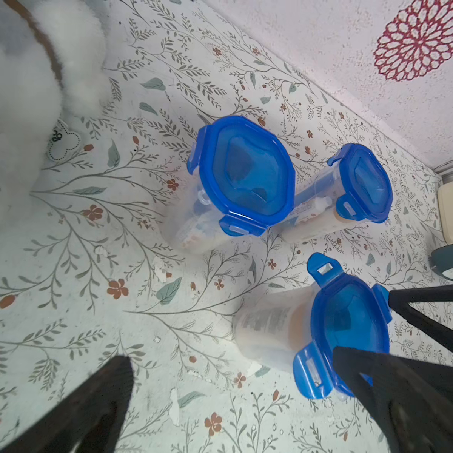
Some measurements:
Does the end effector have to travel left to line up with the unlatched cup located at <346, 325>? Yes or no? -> no
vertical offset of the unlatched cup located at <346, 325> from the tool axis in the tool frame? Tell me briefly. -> It's 65 millimeters down.
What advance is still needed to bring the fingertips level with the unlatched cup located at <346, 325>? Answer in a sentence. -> Along the tool axis, the unlatched cup located at <346, 325> sits beyond the tool tip by 78 millimeters.
